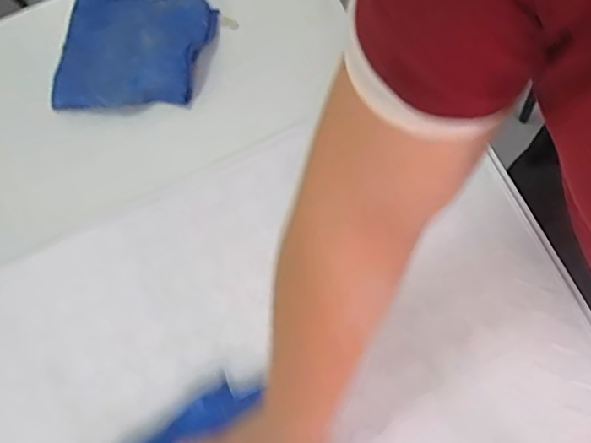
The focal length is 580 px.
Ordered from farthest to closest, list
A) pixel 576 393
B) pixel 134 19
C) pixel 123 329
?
pixel 134 19, pixel 123 329, pixel 576 393

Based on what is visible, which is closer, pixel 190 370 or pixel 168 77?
pixel 190 370

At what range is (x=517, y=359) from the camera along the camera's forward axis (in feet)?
1.53

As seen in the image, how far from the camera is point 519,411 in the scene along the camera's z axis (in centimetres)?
45.7

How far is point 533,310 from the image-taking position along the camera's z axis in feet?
1.54

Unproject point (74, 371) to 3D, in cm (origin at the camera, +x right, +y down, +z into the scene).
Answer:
(-18.4, 12.6, 51.1)

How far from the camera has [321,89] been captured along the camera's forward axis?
0.55m

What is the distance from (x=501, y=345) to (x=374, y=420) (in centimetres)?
12.2

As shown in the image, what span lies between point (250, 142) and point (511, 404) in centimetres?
32.9

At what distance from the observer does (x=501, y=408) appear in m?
0.46

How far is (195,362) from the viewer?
1.647ft

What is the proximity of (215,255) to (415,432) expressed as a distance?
0.23 meters

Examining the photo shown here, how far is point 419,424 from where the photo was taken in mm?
463

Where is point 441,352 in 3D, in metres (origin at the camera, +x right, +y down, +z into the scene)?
(0.122, 0.109, 0.473)

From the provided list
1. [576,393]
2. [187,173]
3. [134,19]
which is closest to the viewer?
[576,393]

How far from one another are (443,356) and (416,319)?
0.04 meters

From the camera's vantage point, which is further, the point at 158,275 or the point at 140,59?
the point at 140,59

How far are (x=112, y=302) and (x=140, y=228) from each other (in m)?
0.07

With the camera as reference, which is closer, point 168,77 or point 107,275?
point 107,275

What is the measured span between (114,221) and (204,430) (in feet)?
0.68

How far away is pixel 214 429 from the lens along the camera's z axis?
1.500 ft

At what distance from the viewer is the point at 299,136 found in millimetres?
547

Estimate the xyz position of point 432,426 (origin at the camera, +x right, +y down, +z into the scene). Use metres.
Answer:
(0.111, 0.166, 0.462)
